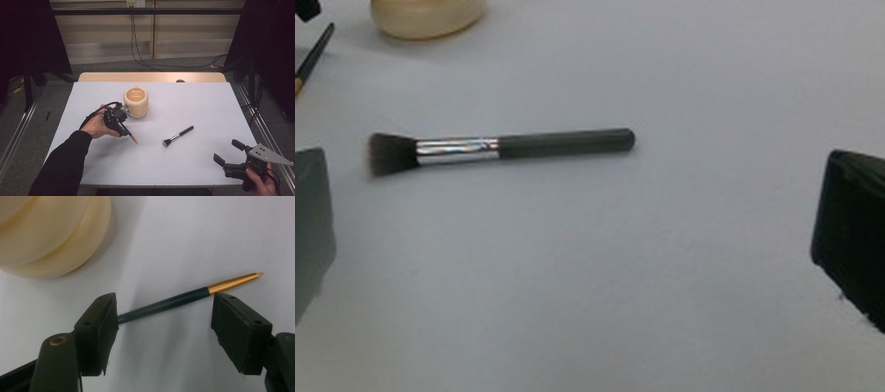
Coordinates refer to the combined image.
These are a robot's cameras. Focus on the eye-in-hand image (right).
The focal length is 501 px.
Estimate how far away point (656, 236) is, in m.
0.220
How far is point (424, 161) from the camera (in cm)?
27.6
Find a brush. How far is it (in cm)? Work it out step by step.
Position in the image: (500, 143)
Endpoints: (369, 155), (630, 149)
Size in the image = √((630 − 369)² + (155 − 149)²) = 261 px
Actual size ≈ 14.4 cm
Distance = focal length × actual size ÷ size in the image = 501 × 14.4 ÷ 261 = 27.6 cm
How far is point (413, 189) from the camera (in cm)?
26.6
